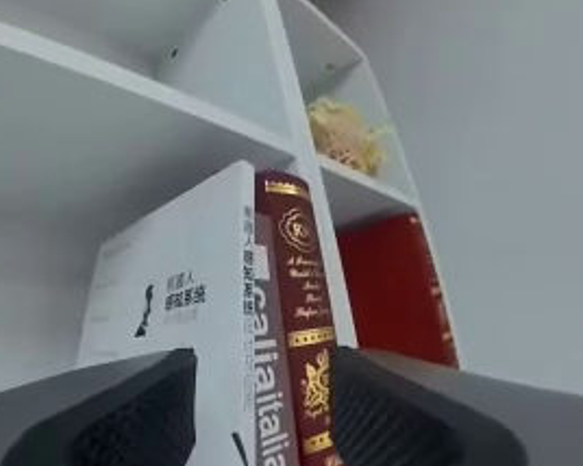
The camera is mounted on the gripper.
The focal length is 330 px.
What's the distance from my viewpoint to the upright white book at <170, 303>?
Around 148 millimeters.

